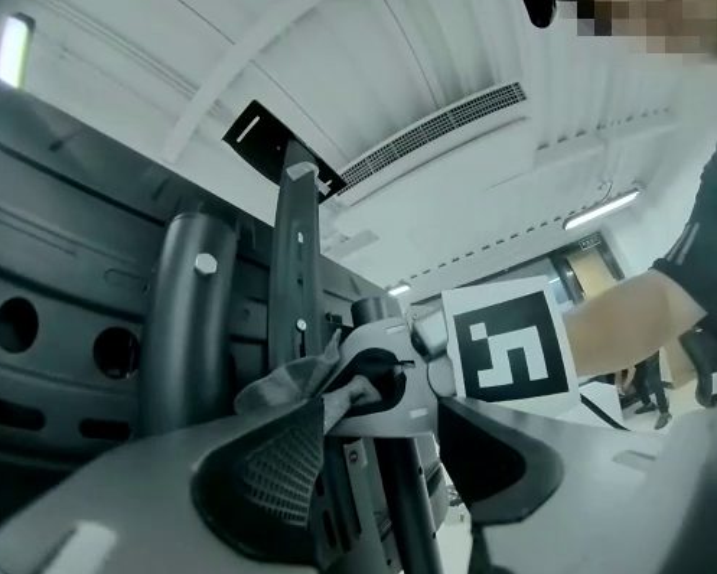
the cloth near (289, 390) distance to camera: 159mm
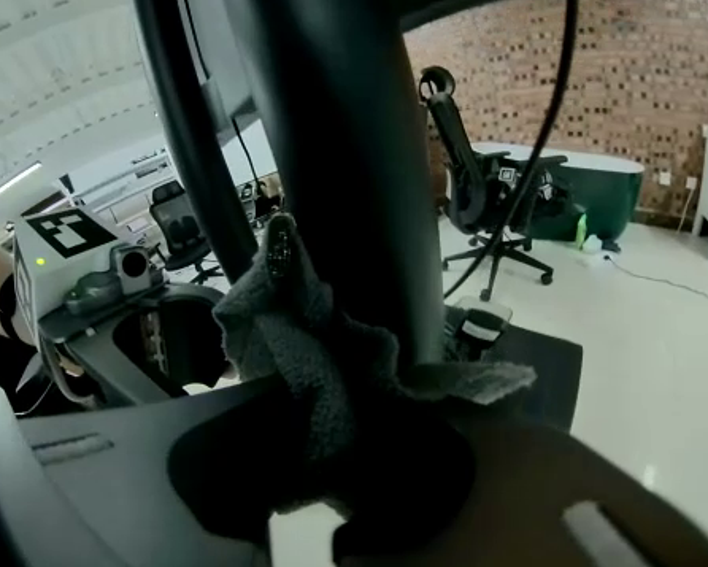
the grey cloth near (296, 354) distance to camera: 93mm
